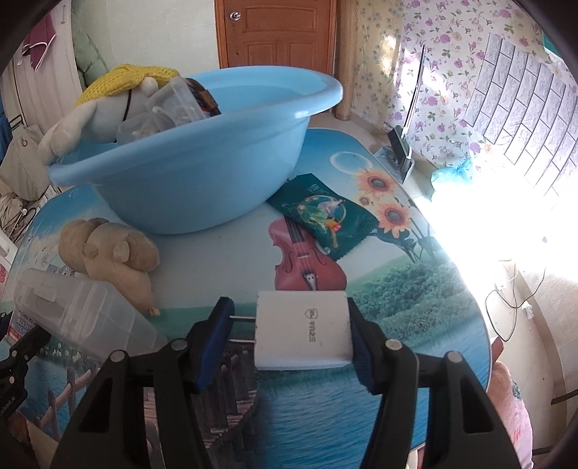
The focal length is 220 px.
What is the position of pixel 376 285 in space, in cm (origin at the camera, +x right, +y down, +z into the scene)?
(5.9, 2.8, 13.5)

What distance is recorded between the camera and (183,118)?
3.80 inches

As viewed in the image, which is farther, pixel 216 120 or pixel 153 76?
pixel 153 76

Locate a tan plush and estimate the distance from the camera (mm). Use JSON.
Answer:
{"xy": [108, 252], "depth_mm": 98}

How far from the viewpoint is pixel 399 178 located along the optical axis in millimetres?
1095

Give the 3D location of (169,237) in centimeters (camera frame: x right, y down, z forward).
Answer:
(-9.3, -0.4, 16.0)

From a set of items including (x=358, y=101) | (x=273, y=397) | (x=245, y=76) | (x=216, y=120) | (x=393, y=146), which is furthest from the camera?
(x=358, y=101)

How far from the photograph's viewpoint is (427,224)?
170mm

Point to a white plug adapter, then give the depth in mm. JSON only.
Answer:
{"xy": [302, 330], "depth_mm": 96}

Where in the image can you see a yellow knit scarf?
(122, 81)

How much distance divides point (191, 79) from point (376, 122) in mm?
1639

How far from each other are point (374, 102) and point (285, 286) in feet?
5.501

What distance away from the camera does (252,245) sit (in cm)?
15.6

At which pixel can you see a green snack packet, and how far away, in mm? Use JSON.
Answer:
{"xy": [325, 220], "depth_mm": 158}

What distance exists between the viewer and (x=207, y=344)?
0.077m

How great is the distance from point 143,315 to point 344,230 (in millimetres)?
149

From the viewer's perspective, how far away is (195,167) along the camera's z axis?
0.324 feet

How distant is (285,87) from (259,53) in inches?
57.54

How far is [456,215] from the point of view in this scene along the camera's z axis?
2.951ft

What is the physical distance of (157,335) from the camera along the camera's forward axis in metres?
0.095

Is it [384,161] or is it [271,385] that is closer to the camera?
[271,385]
